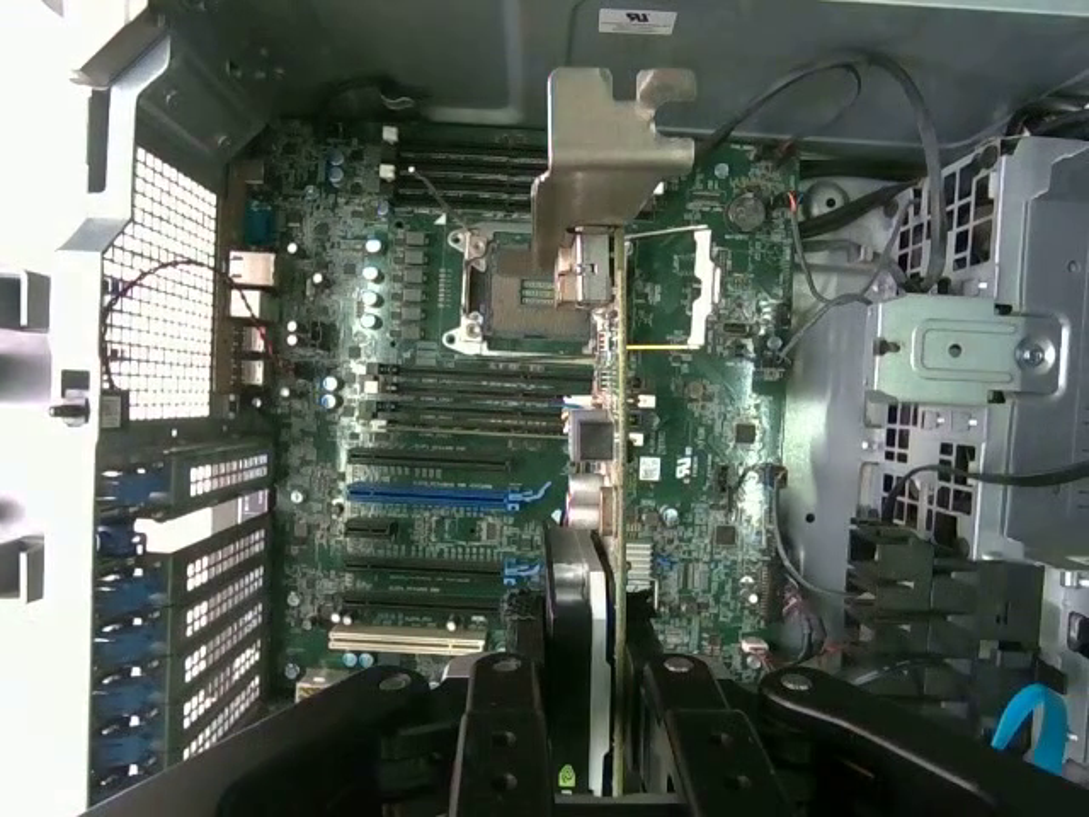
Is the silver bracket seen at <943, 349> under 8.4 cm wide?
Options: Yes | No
Yes
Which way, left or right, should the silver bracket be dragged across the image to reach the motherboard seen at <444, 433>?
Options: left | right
left
